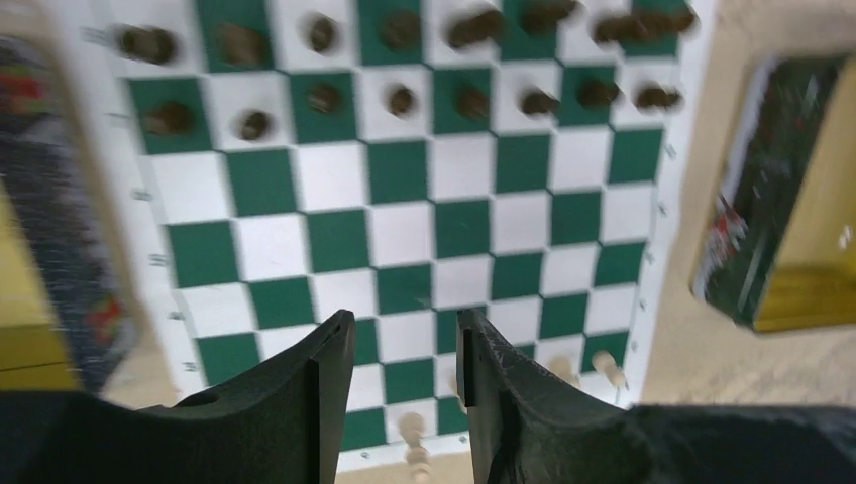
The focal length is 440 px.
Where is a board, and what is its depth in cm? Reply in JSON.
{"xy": [402, 219], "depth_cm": 25.6}
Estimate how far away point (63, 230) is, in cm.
19.4
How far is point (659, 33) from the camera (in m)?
0.231
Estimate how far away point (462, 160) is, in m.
0.250
